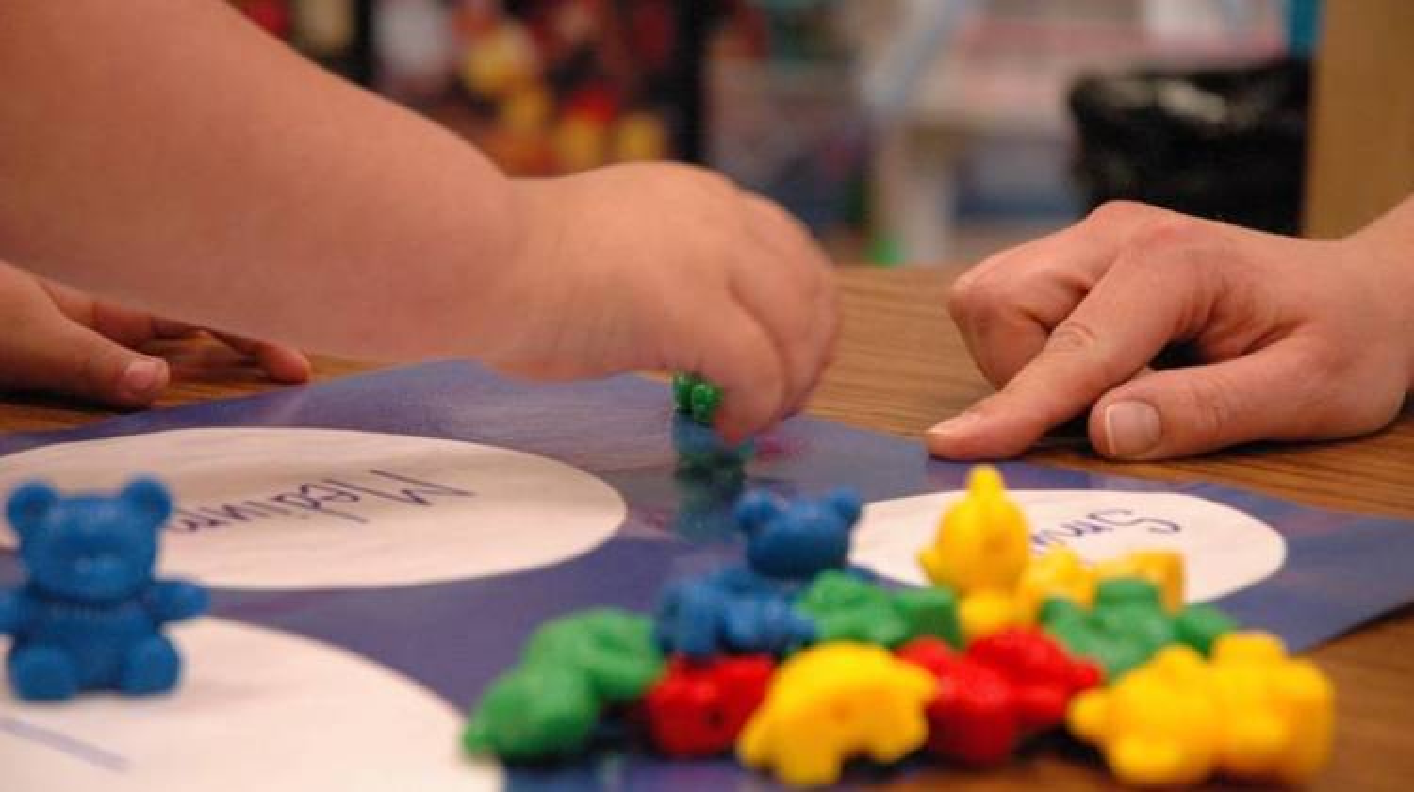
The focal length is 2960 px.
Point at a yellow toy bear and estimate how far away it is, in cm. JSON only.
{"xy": [1213, 715], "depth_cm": 55.7}
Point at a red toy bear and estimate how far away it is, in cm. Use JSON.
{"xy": [996, 691], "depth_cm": 56.7}
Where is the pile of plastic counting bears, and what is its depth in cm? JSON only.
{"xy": [919, 659], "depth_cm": 57.9}
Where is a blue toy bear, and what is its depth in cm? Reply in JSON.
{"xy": [760, 581], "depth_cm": 61.8}
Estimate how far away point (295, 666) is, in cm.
60.4
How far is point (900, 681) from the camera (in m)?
0.557
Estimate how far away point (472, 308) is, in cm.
74.9
